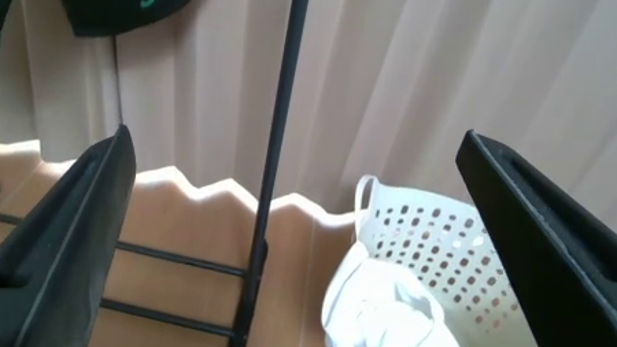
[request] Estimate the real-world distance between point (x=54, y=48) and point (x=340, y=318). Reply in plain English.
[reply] The segment joining point (x=54, y=48) and point (x=340, y=318) has a length of 89.8 cm.
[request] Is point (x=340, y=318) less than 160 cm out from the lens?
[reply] Yes
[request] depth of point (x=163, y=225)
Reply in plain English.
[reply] Point (x=163, y=225) appears at a camera distance of 115.0 cm.
